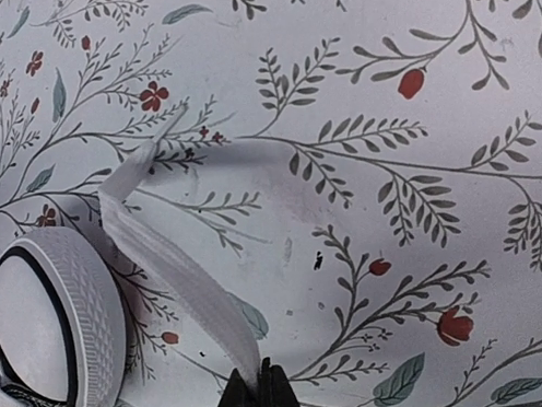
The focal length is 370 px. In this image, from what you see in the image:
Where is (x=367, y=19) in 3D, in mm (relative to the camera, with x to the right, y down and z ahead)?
(34, -64, 117)

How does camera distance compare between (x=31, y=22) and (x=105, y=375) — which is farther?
(x=31, y=22)

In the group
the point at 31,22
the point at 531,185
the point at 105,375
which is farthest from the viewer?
the point at 31,22

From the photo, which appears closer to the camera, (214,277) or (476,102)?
(476,102)

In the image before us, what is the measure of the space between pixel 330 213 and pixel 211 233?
44 mm

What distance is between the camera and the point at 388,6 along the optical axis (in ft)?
0.374

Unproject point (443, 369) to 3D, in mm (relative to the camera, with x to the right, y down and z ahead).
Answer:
(57, 54, 105)

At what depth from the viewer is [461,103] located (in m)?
0.106

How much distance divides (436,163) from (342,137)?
32 mm

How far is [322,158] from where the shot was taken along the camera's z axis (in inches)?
4.78

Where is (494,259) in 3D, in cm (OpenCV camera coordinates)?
(7.0, 1.8, 10.2)

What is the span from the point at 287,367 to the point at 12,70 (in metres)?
0.233

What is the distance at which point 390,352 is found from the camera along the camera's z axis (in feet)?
0.366

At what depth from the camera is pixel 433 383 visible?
4.18 inches

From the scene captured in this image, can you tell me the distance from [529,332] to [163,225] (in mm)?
138

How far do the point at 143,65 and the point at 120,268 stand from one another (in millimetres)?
89

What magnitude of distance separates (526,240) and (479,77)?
5.4cm

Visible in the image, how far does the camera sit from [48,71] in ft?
0.571

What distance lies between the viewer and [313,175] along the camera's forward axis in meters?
0.122

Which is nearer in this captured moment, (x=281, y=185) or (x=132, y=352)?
(x=281, y=185)

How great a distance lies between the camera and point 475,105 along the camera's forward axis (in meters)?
0.104

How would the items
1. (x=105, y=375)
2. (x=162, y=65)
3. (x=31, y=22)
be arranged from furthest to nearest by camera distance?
(x=31, y=22) > (x=162, y=65) > (x=105, y=375)

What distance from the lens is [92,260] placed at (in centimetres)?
12.8
